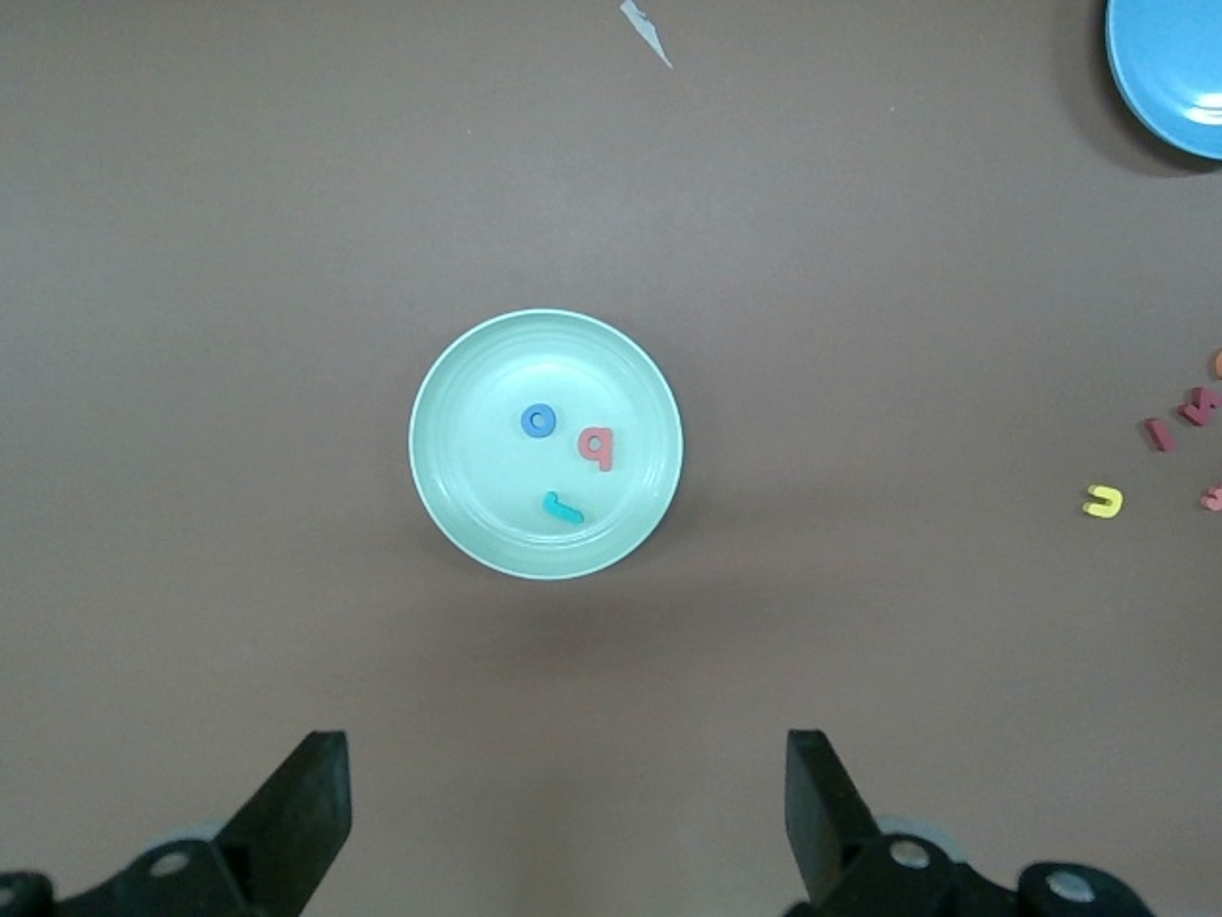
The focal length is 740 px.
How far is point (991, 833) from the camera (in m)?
0.615
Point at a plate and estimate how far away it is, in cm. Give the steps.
Position in the image: (545, 434)
Opposite edges: (409, 444), (682, 444)
Size in pixels = 682 - 409 = 273 px
Actual size: about 19.7 cm
Depth = focal length * actual size / size in pixels = 740 * 19.7 / 273 = 53.4 cm
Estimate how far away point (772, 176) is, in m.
0.528
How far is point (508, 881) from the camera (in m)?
0.619
